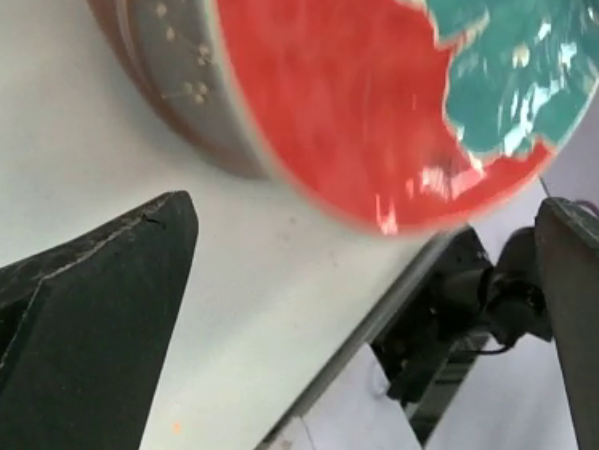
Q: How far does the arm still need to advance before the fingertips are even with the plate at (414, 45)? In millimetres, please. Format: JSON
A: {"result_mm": 94}
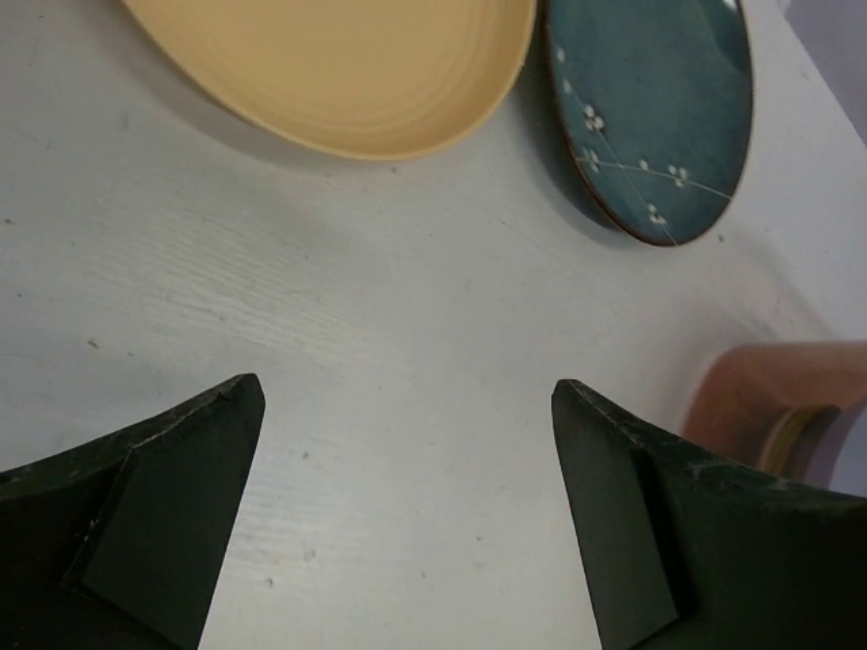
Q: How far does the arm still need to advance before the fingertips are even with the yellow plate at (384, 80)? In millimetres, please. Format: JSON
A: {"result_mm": 159}
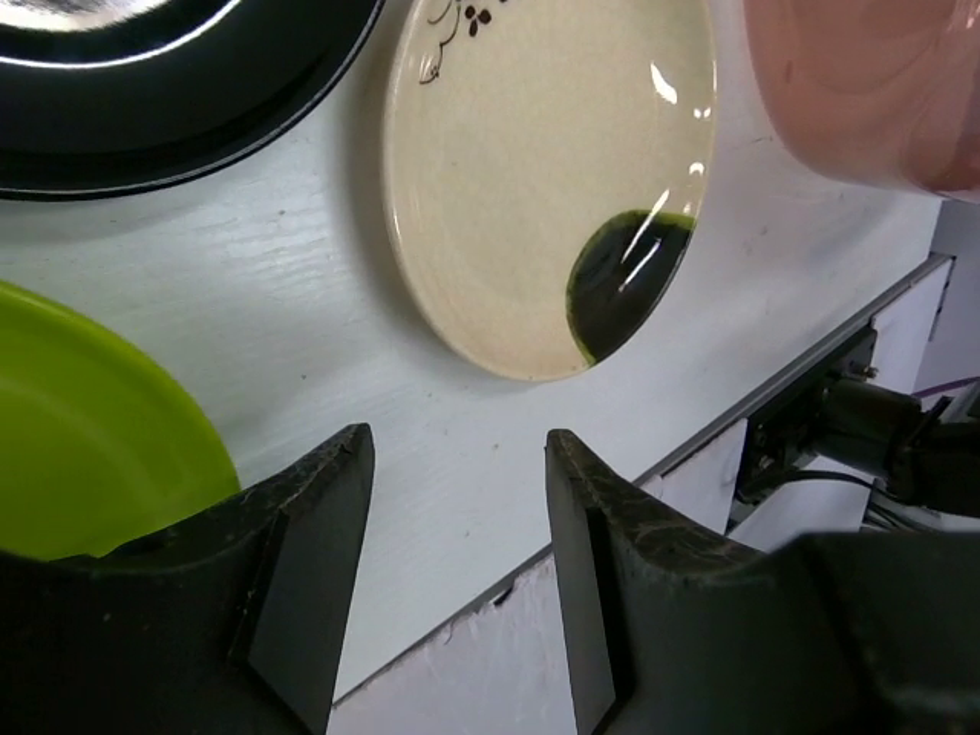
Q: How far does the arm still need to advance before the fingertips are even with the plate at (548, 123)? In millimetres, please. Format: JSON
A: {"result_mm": 108}
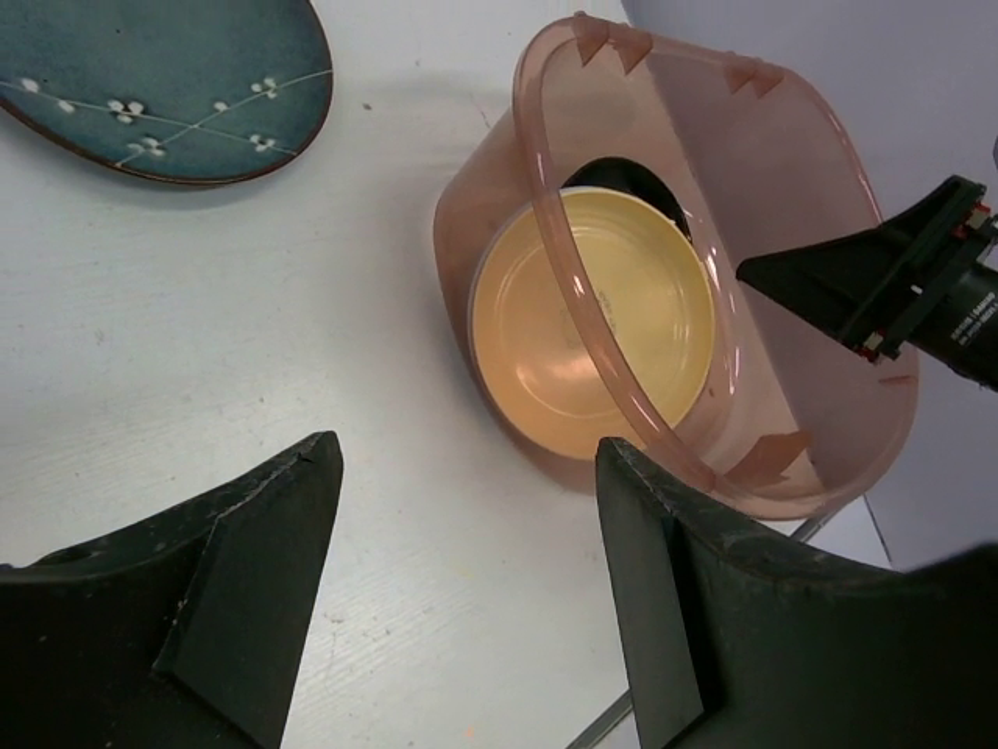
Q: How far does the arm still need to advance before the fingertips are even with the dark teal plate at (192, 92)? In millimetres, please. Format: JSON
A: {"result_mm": 293}
